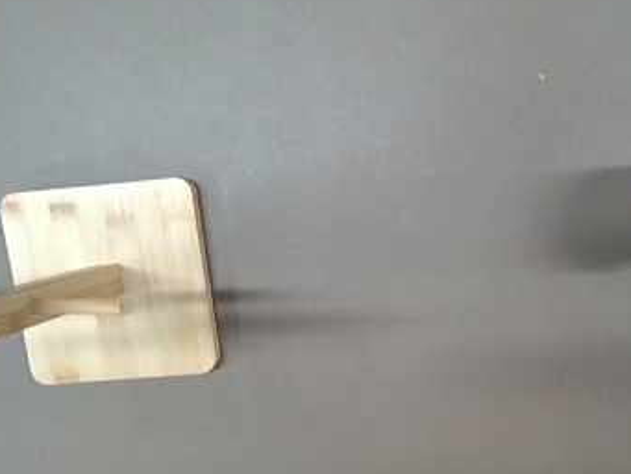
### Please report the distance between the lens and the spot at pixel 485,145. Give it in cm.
55.5 cm.

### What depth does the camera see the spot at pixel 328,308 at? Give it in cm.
59.0 cm.

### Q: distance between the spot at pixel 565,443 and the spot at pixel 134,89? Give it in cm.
45.0 cm.

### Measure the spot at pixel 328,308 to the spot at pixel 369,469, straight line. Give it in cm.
14.3 cm.

